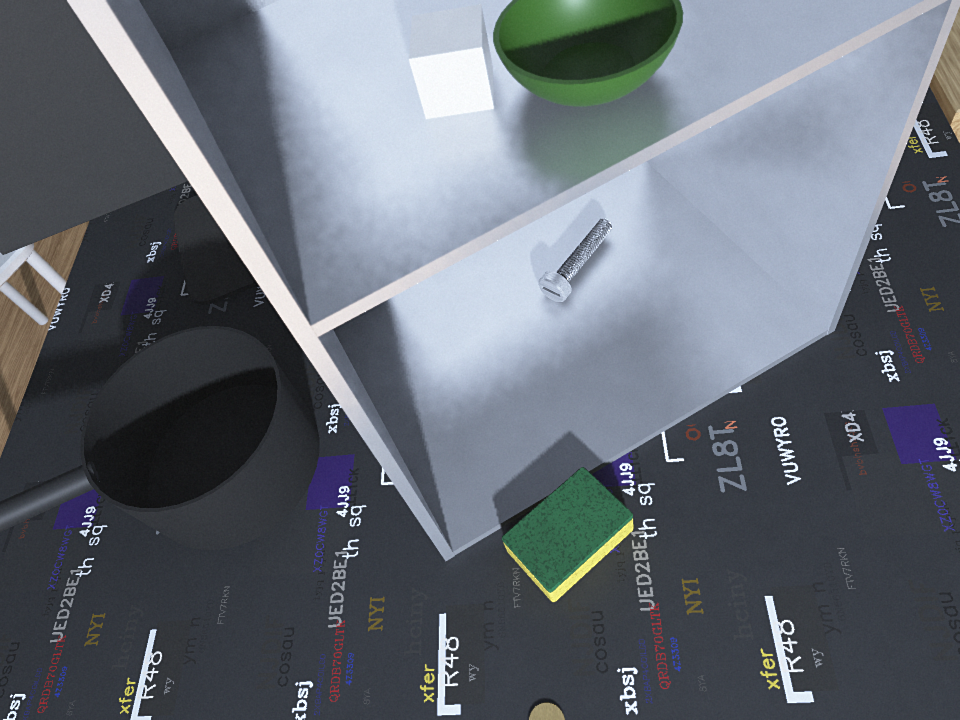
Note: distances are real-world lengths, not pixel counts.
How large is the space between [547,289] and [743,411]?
20.5 cm

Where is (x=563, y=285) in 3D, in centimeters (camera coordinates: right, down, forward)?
(7.6, -6.8, 68.0)

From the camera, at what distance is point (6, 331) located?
2070 mm

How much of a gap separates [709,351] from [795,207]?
136 millimetres

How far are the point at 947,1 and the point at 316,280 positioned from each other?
358 mm

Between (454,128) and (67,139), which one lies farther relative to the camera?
(67,139)

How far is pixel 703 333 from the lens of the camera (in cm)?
65.7

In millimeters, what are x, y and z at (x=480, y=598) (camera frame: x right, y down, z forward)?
(0, 184, 574)

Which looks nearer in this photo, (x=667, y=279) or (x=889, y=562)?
(x=889, y=562)

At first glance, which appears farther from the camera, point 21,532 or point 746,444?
point 21,532

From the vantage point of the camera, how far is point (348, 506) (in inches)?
25.03

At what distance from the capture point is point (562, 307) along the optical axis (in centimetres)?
69.9

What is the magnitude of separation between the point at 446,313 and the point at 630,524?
0.892 ft

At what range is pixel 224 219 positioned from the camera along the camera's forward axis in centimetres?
27.1

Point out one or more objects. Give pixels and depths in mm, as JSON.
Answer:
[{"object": "block", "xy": [452, 61], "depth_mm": 367}, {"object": "sponge", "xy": [568, 533], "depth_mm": 557}]

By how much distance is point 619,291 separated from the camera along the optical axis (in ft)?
2.29

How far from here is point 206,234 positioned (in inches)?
32.97

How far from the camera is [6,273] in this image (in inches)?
59.84
